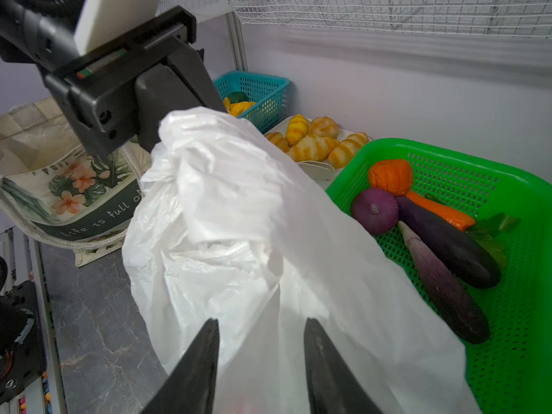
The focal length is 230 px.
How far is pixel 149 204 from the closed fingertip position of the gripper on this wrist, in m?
0.112

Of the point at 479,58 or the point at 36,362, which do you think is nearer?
the point at 36,362

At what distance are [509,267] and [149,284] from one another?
432 mm

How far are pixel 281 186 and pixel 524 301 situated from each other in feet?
1.096

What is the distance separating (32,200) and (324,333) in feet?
1.349

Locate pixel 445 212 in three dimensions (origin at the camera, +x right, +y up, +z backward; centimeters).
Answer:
(27.3, -0.8, -39.8)

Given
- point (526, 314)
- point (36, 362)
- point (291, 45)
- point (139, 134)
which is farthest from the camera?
point (291, 45)

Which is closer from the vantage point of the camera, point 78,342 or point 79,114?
point 79,114

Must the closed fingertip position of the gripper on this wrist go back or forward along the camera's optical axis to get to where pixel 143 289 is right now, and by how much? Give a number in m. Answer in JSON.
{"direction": "forward", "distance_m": 0.069}

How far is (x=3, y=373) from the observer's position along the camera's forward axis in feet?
1.081

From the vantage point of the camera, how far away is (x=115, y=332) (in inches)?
14.38

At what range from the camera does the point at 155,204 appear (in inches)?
6.03

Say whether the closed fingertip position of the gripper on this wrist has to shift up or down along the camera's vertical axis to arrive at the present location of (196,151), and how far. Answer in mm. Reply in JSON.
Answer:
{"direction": "up", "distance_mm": 72}

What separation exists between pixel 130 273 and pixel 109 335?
28.6cm

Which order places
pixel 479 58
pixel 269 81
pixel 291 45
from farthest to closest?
1. pixel 269 81
2. pixel 291 45
3. pixel 479 58

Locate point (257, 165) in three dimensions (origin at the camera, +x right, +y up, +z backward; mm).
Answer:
(-8, 17, -102)

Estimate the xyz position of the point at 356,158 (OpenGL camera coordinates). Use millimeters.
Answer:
(142, 82, -424)

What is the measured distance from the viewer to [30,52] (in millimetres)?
136

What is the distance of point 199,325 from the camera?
0.128m

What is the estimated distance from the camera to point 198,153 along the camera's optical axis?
0.103m

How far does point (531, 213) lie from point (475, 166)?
88 millimetres

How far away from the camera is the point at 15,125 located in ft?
1.183

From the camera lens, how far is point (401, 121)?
1.752ft

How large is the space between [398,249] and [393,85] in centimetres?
32.7

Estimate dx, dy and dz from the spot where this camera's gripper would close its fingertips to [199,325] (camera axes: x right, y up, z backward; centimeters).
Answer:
(-3.5, -1.4, -3.2)

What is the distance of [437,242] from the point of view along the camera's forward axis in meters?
0.363

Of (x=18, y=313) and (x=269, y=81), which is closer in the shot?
(x=18, y=313)
